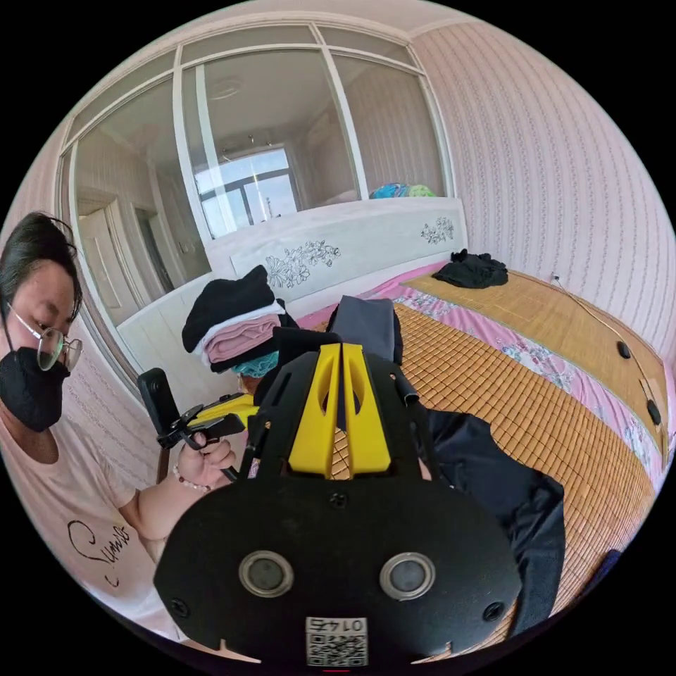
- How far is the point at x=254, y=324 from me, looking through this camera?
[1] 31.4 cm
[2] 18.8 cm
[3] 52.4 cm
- 3
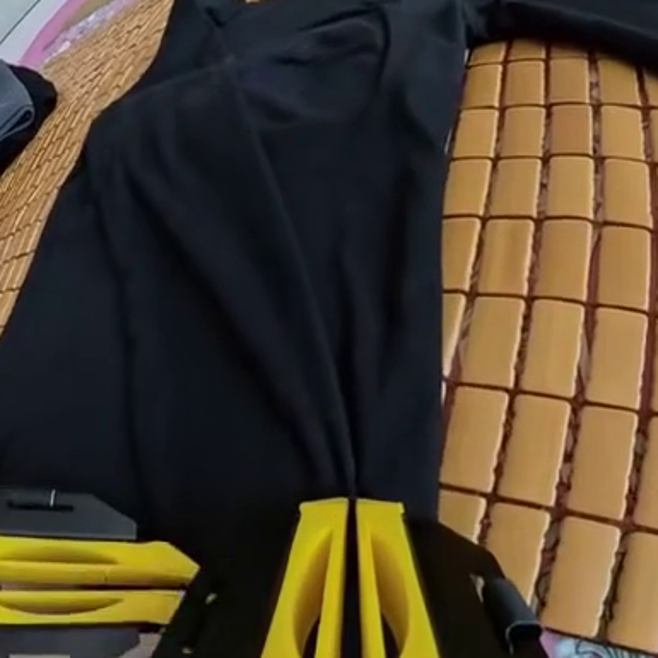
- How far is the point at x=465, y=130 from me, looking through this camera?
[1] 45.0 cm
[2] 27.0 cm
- 2
